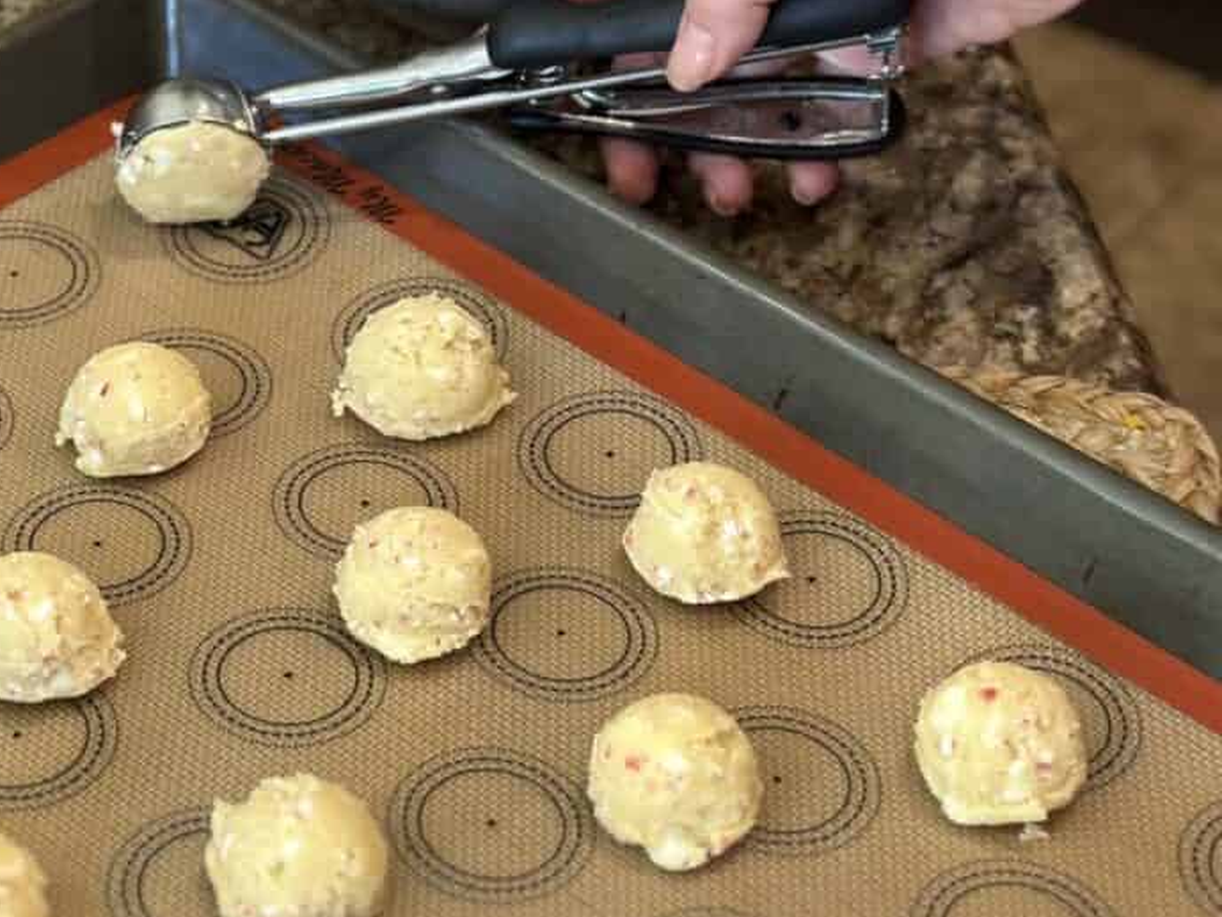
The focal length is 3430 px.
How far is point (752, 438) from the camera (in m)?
0.868
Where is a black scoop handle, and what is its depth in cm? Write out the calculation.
Position in the image: (663, 13)
Edges: (487, 39), (910, 6)
Size in the image = √((910 − 487)² + (39 − 6)²) = 424 px
Real size ≈ 10.8 cm
Depth = focal length × real size ÷ size in the image = 3430 × 10.8 ÷ 424 = 87.4 cm
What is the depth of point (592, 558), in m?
0.847
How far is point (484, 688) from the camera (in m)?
0.819
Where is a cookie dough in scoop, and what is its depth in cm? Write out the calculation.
Position in the image: (190, 173)
Edges: (116, 182), (267, 164)
Size in the image = √((267 − 116)² + (182 − 164)²) = 152 px
Real size ≈ 4.0 cm
Depth = focal length × real size ÷ size in the image = 3430 × 4.0 ÷ 152 = 90.3 cm
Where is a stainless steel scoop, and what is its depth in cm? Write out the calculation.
Position in the image: (592, 96)
Edges: (134, 109), (897, 64)
Size in the image = √((897 − 134)² + (109 − 64)²) = 764 px
Real size ≈ 20.1 cm
Depth = focal length × real size ÷ size in the image = 3430 × 20.1 ÷ 764 = 90.2 cm
